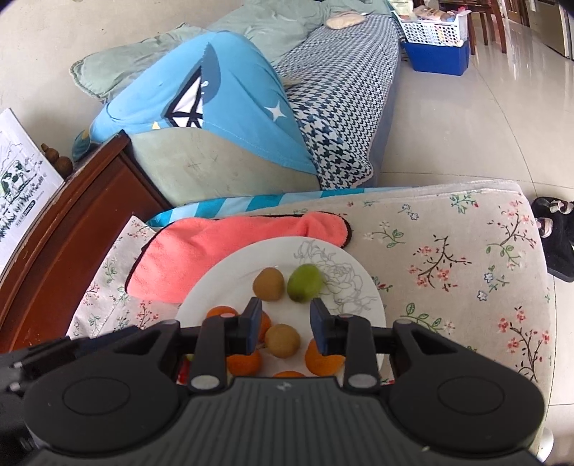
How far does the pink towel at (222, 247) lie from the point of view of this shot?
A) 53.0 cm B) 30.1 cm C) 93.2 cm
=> B)
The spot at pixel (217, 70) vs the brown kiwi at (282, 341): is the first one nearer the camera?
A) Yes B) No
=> B)
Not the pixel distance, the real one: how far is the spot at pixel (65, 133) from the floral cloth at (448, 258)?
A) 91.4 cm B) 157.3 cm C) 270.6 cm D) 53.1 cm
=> A)
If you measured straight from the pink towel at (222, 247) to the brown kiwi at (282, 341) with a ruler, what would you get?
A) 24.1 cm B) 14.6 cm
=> B)
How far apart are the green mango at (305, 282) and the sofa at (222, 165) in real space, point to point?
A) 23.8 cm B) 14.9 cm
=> A)
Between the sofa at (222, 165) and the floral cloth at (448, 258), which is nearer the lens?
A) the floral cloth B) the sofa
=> A)
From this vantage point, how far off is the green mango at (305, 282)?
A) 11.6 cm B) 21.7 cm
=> B)
